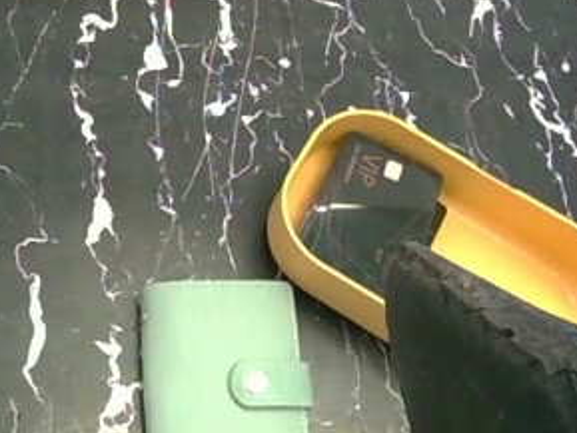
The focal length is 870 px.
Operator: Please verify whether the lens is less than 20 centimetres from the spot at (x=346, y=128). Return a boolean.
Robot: False
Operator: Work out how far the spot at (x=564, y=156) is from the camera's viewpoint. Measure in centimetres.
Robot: 55.6 centimetres.
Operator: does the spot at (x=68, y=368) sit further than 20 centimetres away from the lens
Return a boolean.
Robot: True
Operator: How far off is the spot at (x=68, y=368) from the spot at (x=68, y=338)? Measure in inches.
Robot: 0.6 inches.
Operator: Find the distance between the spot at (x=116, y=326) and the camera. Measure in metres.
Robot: 0.435 metres.
